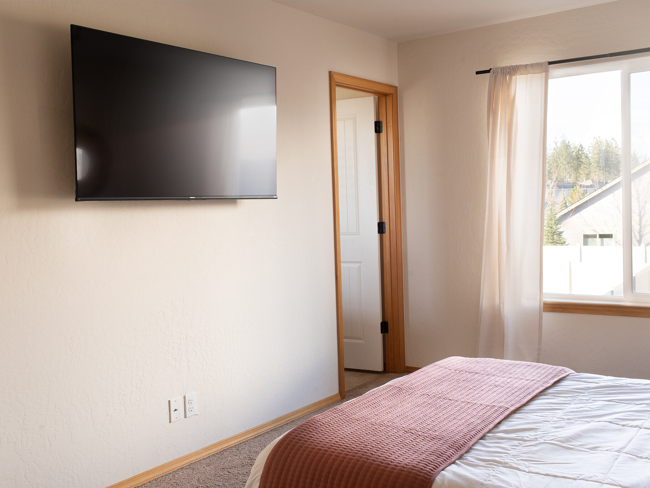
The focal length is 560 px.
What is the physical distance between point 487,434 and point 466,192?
2.47 meters

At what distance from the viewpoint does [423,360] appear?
422 cm

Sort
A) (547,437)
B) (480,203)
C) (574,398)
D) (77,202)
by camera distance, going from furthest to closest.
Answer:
(480,203), (77,202), (574,398), (547,437)

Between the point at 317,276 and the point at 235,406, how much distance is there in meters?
0.96

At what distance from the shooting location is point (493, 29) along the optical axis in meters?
3.80

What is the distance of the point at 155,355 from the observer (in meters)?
2.66

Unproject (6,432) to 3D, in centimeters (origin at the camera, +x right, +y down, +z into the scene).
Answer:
(-121, 72, 216)

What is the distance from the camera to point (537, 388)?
83.3 inches

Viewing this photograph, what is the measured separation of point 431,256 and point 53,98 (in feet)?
8.91

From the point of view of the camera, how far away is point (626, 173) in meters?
3.46

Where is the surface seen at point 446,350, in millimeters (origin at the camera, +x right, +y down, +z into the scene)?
(893, 786, 4111)

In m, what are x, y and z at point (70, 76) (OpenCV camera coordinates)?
(-1.06, -0.70, 2.36)

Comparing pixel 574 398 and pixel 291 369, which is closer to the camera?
pixel 574 398

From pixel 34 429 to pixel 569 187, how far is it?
3297mm

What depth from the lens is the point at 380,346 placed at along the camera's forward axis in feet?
14.1

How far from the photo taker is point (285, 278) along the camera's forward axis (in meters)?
3.35

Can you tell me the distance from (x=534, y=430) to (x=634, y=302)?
6.93ft

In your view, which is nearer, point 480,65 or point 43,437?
point 43,437

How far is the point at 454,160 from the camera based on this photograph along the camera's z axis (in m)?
3.99

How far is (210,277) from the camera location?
2.92m

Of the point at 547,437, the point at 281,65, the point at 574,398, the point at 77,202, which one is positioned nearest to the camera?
the point at 547,437

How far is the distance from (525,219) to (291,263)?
60.7 inches

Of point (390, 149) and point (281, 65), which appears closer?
point (281, 65)
